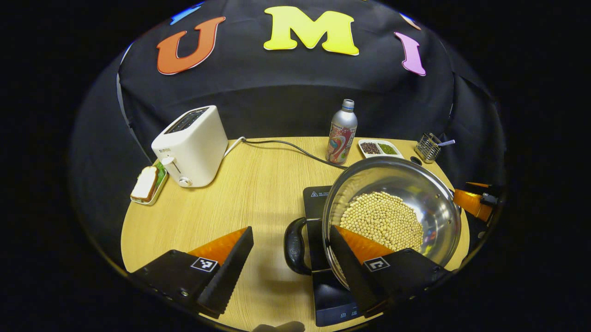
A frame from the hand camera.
distance camera the spot at pixel (183, 96) 37.4 cm
Estimate how far from the lens the spot at pixel (408, 126) is. 53.7 cm
Can you tell if the spot at pixel (228, 238) is closer to the camera than the spot at pixel (394, 110)? Yes
does the spot at pixel (220, 103) exceed 30 cm in distance from the camera Yes
Measure the spot at pixel (183, 96) to the spot at pixel (228, 238), straight line. 59.4 cm
Please tell me the depth of the spot at pixel (220, 68) as seen from the camera. 34.3 cm
What's the length of the vector from the spot at pixel (408, 126) to the spot at pixel (394, 110)? 14.3 cm
camera to the spot at pixel (297, 139) distance pls 46.9 cm
